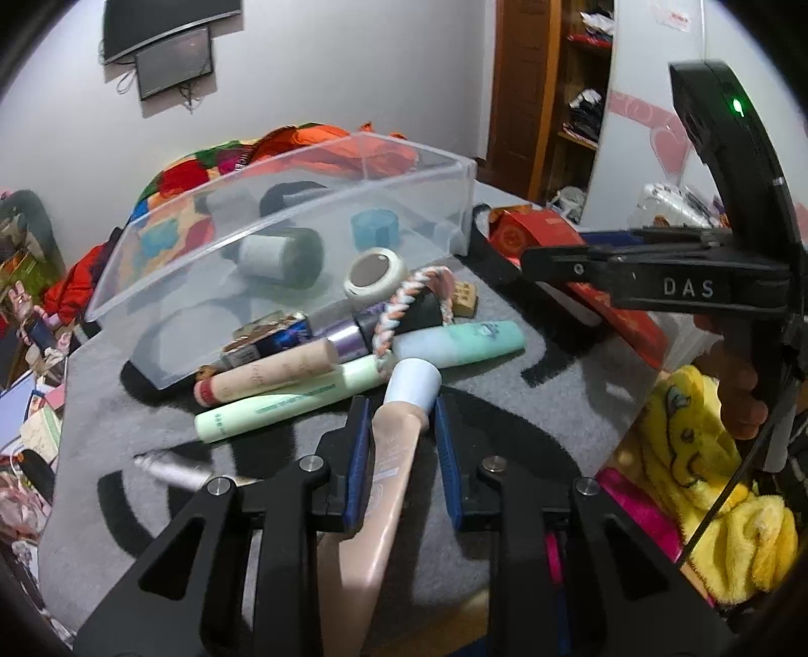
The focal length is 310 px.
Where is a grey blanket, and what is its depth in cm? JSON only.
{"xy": [555, 404], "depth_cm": 13.9}
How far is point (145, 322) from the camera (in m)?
0.12
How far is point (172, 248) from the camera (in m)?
0.23
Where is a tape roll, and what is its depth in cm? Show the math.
Location: (373, 273)
Edges: (344, 288), (404, 264)
Apparent span = √((404 − 344)² + (288 − 264)²) = 65 px
Real span ≈ 3.8 cm
Depth = focal length × real span / apparent span = 310 × 3.8 / 65 = 18.1 cm
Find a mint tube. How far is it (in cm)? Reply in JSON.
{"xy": [454, 343], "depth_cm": 14.6}
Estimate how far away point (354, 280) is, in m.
0.18
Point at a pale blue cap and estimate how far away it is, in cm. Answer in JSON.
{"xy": [413, 385], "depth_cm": 11.7}
